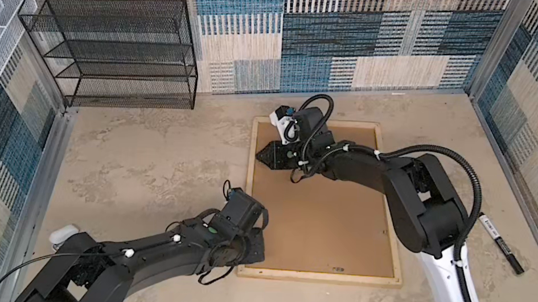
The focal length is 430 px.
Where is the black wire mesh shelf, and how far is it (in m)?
(105, 42), 1.124 m
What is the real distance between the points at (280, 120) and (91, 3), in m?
0.53
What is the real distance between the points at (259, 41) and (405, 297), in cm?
69.9
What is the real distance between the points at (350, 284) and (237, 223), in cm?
31.5
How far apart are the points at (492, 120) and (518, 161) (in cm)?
15.6
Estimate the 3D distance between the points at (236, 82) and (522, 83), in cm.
73.2
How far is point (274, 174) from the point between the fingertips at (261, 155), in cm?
9.5
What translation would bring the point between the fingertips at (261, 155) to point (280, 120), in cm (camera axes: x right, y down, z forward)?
4.4, -8.5, -6.5
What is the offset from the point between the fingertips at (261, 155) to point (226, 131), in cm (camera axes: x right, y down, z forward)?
-9.1, -6.1, 8.1
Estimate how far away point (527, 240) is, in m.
0.95
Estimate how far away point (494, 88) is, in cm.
118.4
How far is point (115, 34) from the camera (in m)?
1.11
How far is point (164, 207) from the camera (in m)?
1.01
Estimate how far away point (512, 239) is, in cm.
94.6
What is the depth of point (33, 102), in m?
1.14
